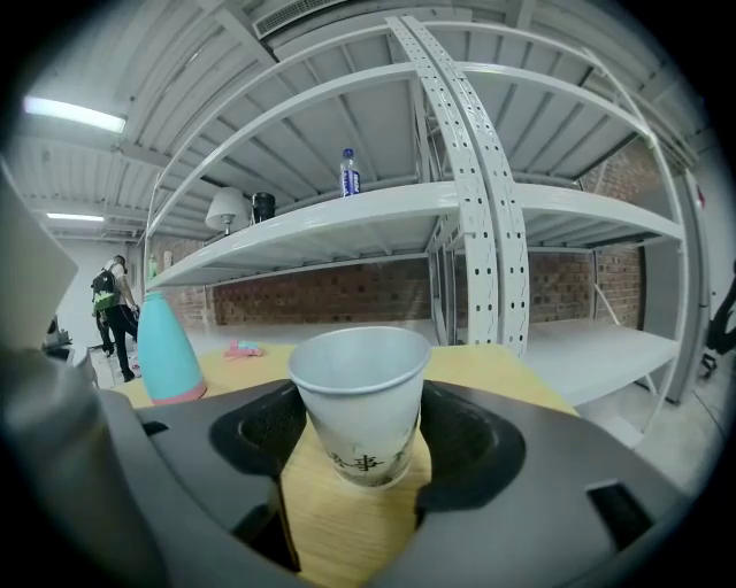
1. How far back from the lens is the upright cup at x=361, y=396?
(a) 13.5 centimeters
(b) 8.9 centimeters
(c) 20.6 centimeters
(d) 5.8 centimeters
(d) 5.8 centimeters
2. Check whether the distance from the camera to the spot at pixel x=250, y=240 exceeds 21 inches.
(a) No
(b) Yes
(a) No
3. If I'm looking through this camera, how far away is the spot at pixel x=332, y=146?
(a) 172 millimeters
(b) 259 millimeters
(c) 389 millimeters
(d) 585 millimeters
(d) 585 millimeters
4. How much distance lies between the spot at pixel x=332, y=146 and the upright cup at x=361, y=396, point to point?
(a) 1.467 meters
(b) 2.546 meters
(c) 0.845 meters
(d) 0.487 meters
(c) 0.845 meters
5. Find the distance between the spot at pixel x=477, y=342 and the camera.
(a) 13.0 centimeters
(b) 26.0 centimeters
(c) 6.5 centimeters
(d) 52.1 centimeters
(b) 26.0 centimeters
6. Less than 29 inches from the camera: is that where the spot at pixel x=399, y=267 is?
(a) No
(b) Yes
(a) No
